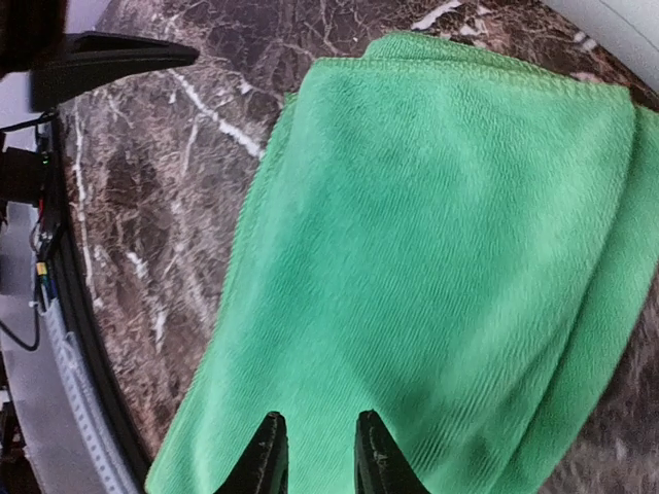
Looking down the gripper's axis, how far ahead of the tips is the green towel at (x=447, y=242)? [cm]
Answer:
3.9 cm in the pointing direction.
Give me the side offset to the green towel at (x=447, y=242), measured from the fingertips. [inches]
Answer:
1.6 in right.
